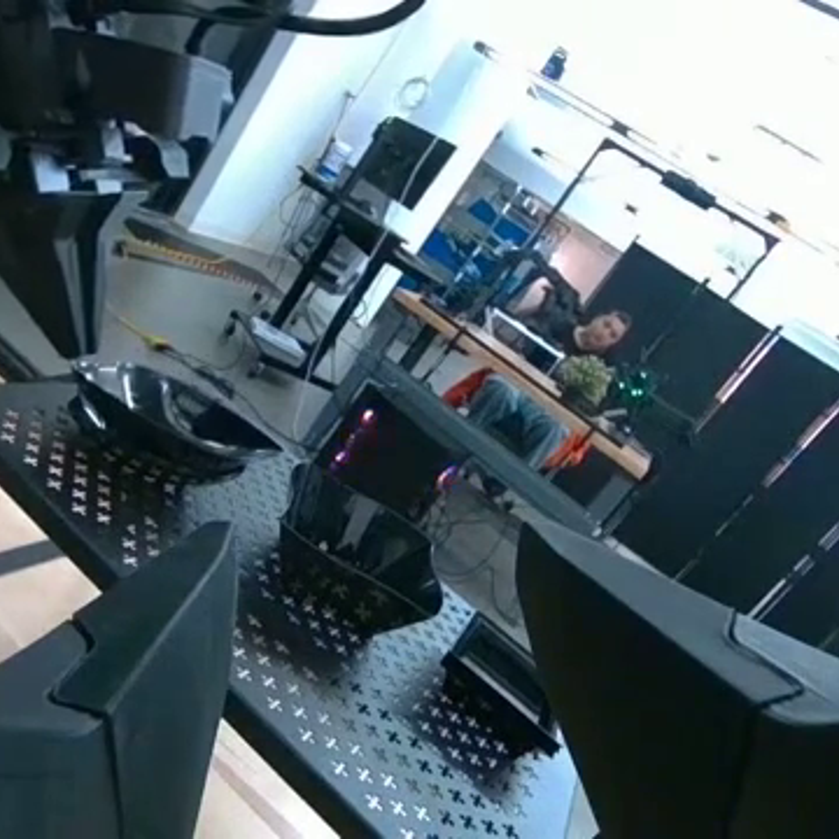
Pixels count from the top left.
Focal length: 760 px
- The wavy-edged glossy black dish at pixel (145, 409), left or right of the fingertips, and how much? (Unit: centimetres)
- It comes to 9.8 cm left.
- What advance is still needed to bring the fingertips level with the wavy-edged glossy black dish at pixel (145, 409)? (Unit: centimetres)
- I'd say 26.2 cm.
